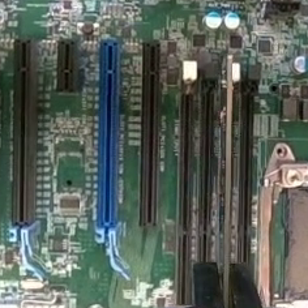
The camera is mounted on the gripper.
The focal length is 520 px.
Find the depth of the spot at pixel (133, 272). Measure in centimetres. Just the number. 26.6
What is the distance between the spot at pixel (104, 30) and the spot at pixel (221, 4), measured point to point? Measure in centimetres. Just the number. 6.0
Need depth of the spot at pixel (98, 98) from the camera. Measure in centimetres. Just the number. 25.0
Distance of the spot at pixel (254, 86) from the lens? Measure in centimetres. Just the number. 24.7
If I drew a straight line from the spot at pixel (98, 98) to the spot at pixel (254, 86), how long would it be? Measure in centimetres. Just the number. 7.6
What's the camera's distance to the spot at pixel (104, 30)? Measure in centimetres. Just the number. 25.6
Along the viewing direction, how far away is the spot at pixel (221, 4)? Measure in centimetres. Just the number. 25.6
